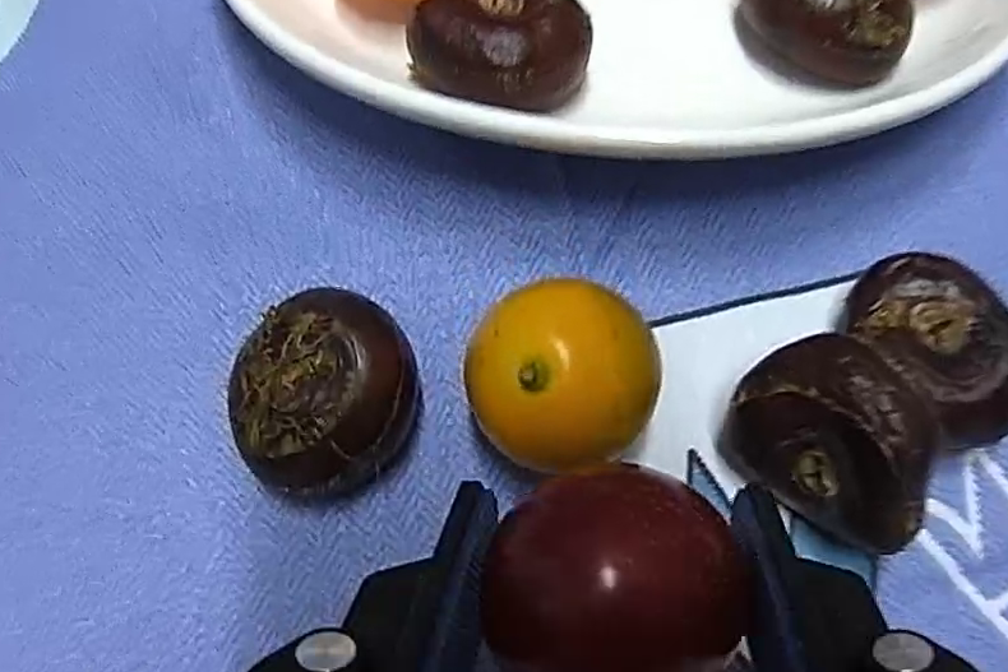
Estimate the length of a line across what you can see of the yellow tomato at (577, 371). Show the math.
Actual span ~ 3.5 cm
Endpoints: (467, 399), (657, 351)
Span in the image = sqrt((657 - 467)**2 + (399 - 351)**2) = 196 px
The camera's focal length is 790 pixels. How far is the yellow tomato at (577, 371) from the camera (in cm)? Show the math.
Depth = focal length * actual span / span in the image = 790 * 3.5 / 196 = 14.1 cm
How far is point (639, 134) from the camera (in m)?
0.144
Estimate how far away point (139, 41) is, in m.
0.197
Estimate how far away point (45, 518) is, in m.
0.144
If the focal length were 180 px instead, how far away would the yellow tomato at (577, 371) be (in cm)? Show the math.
Depth = focal length * actual span / span in the image = 180 * 3.5 / 196 = 3.2 cm
